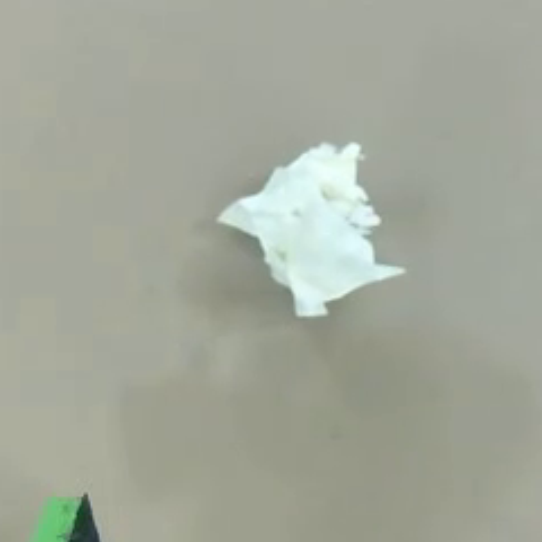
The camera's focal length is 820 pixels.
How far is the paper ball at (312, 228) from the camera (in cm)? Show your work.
True span ~ 5.5 cm
Edges: (280, 167), (346, 293)
Span in the image = sqrt((346 - 280)**2 + (293 - 167)**2) = 142 px
Depth = focal length * true span / span in the image = 820 * 5.5 / 142 = 31.8 cm
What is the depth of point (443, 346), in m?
0.324
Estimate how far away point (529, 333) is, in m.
0.326
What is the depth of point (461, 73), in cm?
32.5
